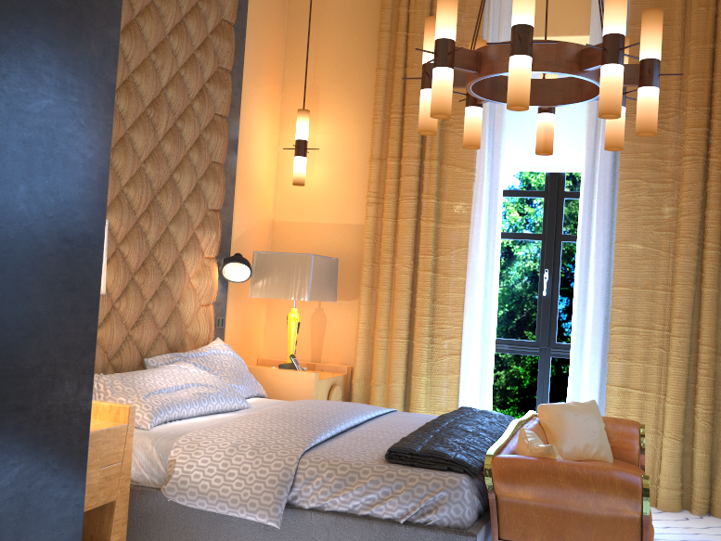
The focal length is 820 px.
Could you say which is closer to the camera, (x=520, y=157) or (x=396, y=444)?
(x=396, y=444)

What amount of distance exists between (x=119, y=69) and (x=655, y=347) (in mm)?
3484

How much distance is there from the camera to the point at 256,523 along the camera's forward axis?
3.30m

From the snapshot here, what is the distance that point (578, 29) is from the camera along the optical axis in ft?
17.8

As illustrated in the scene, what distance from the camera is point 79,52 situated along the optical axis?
2045 millimetres

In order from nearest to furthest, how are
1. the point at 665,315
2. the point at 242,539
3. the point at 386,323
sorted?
the point at 242,539, the point at 665,315, the point at 386,323

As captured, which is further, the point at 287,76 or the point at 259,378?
the point at 287,76

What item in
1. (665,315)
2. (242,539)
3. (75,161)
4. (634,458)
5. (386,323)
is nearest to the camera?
(75,161)

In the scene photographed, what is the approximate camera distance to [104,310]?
408 centimetres

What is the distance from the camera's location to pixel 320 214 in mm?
5945

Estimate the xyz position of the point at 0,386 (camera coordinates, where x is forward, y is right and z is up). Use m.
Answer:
(1.86, -0.80, -0.26)

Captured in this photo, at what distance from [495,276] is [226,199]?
182 cm

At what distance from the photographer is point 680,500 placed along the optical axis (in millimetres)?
4902

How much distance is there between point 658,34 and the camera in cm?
342

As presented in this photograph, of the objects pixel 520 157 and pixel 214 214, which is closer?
pixel 214 214

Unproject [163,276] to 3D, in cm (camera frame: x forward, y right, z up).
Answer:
(463, -109, -4)

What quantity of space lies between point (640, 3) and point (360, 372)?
3009mm

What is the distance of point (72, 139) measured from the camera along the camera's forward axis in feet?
6.69

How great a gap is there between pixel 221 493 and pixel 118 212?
1.60 m

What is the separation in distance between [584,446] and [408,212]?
201 cm

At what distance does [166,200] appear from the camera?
4557mm

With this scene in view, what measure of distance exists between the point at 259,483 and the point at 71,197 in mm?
1622

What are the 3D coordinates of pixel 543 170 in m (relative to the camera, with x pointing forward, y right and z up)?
(5.66, 1.27, 0.69)
